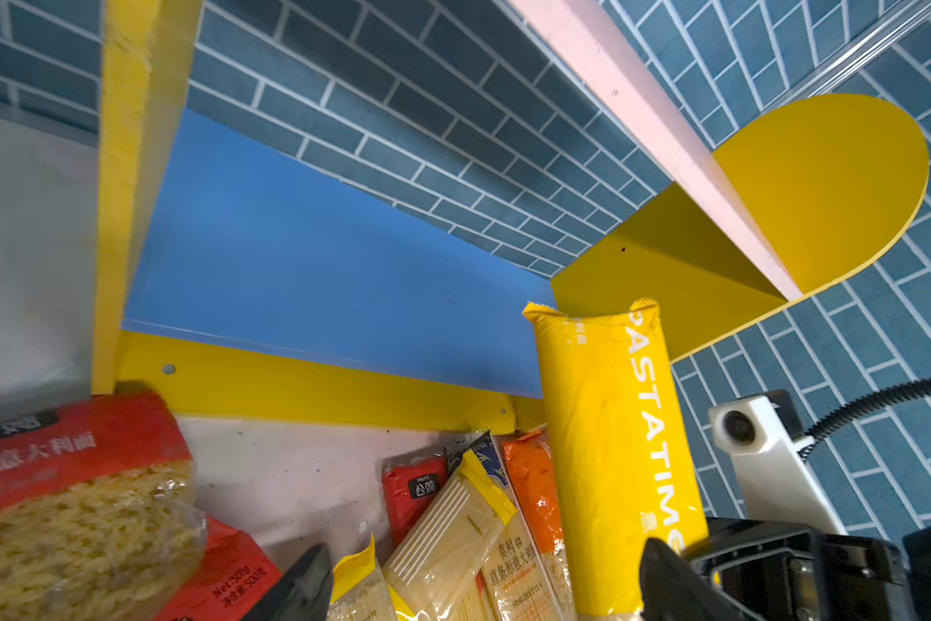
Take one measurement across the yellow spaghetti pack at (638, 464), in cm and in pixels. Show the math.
True size ≈ 7.6 cm
Opposite edges: (556, 479), (689, 456)
Size in the image = √((689 - 556)² + (479 - 456)²) = 135 px
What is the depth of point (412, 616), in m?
0.358
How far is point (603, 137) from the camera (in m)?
0.623
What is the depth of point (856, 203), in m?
0.359
